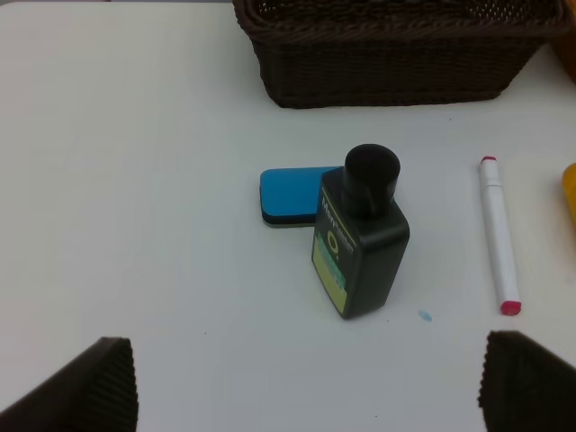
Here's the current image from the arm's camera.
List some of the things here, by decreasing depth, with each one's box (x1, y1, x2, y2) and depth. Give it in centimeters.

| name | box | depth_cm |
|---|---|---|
| dark brown wicker basket | [233, 0, 572, 108] | 45.4 |
| blue eraser | [260, 166, 338, 226] | 44.4 |
| white marker pen | [480, 156, 521, 316] | 42.6 |
| black bottle | [312, 144, 410, 319] | 32.3 |

